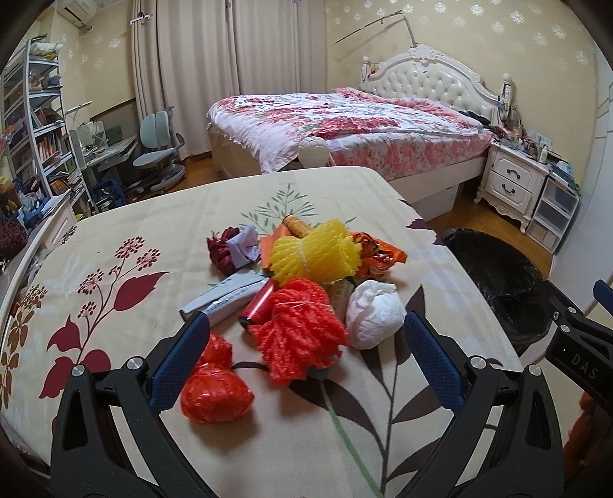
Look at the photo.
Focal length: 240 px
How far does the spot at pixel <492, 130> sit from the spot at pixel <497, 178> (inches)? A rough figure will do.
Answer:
17
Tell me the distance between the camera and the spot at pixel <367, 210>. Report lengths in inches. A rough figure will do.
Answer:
13
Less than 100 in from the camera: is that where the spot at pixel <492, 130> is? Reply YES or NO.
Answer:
YES.
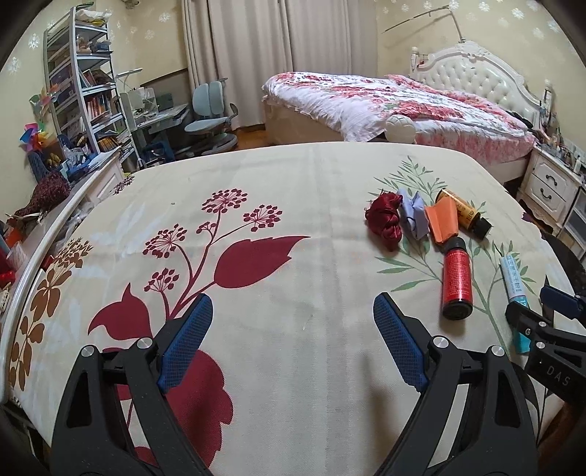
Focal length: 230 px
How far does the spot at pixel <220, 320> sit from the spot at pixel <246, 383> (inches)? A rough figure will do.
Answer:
2
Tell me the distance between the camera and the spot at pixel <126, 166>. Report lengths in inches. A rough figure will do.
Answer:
57
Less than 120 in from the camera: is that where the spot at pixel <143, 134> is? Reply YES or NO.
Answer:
YES.
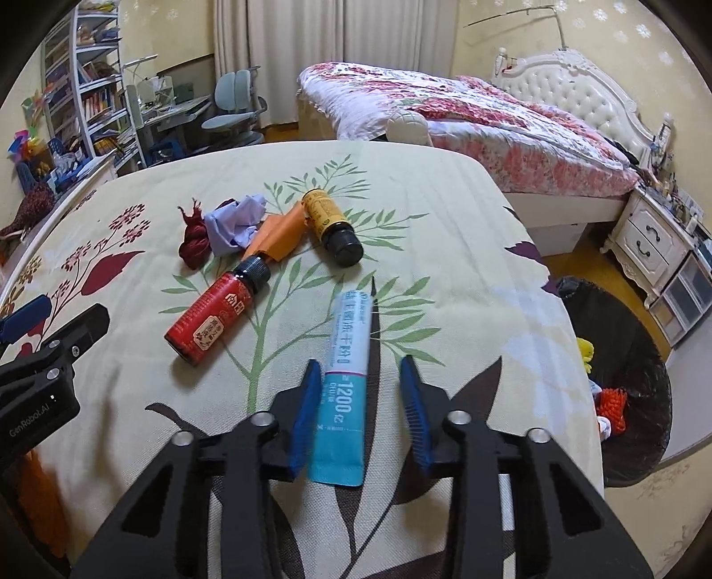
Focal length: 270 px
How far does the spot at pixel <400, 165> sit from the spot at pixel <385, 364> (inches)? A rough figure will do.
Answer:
10
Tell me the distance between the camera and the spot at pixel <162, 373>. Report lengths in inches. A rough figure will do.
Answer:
5
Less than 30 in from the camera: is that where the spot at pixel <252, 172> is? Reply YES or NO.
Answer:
YES.
